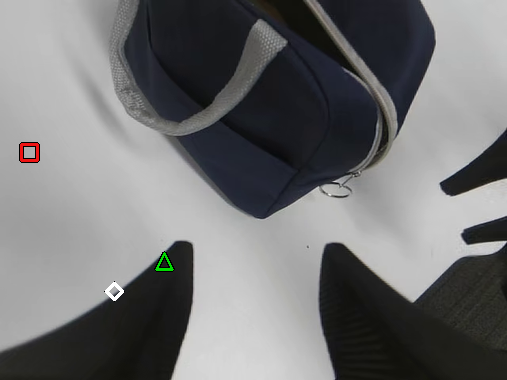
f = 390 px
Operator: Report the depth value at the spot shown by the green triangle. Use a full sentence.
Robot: The range from the camera to the spot shown by the green triangle is 10.0 cm.
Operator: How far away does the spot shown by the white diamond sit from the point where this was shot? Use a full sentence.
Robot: The spot shown by the white diamond sits 29.3 cm from the camera.
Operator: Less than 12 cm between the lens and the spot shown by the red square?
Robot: No.
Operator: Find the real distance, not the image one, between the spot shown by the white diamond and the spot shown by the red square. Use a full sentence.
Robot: Taking depth into account, the spot shown by the white diamond and the spot shown by the red square are 12.4 cm apart.
